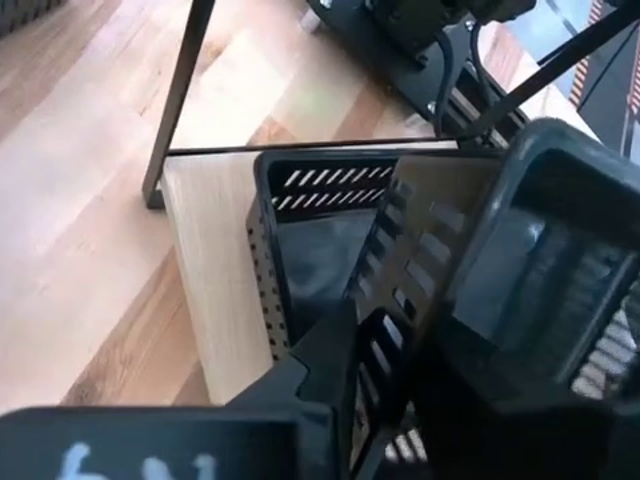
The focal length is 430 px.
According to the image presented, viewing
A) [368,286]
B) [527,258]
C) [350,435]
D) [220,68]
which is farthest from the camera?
[220,68]

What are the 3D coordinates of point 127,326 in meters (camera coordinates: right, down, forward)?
(-0.096, 0.043, 0.217)

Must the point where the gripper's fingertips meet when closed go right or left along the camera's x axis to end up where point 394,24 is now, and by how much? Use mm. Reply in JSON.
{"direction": "right", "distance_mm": 39}

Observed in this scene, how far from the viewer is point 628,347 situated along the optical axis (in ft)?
0.51

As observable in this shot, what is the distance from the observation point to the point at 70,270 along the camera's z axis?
21.0 centimetres

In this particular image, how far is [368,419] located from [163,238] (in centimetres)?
17.9

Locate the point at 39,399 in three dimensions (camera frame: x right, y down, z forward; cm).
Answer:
(-12.4, 7.0, 19.3)

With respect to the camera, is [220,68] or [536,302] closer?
[536,302]

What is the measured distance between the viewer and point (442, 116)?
0.34m

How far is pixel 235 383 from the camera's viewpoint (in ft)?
0.68

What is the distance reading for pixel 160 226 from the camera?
23.6cm

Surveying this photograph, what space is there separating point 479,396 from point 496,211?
1.18 inches

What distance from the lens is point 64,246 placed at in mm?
211

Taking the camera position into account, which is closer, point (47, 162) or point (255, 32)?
point (47, 162)

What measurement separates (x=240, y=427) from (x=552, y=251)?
145mm

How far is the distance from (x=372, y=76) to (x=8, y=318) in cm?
28.7

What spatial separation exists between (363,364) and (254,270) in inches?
5.23

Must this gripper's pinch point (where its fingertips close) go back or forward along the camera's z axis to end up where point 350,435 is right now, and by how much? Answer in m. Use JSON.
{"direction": "back", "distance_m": 0.029}

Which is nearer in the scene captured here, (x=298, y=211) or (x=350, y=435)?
(x=350, y=435)

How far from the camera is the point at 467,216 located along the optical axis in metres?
0.07

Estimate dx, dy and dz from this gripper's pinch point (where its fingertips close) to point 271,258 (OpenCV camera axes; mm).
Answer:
(-32, -12, 56)

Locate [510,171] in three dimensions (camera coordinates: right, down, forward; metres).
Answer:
(0.031, -0.011, 0.070)

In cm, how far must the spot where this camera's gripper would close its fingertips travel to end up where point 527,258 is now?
7.3

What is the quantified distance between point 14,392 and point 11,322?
3.0 cm

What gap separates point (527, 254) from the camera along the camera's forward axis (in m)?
0.15

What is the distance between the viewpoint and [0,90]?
211 mm

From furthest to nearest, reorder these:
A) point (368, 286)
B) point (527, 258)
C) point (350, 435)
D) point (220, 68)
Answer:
point (220, 68), point (527, 258), point (368, 286), point (350, 435)
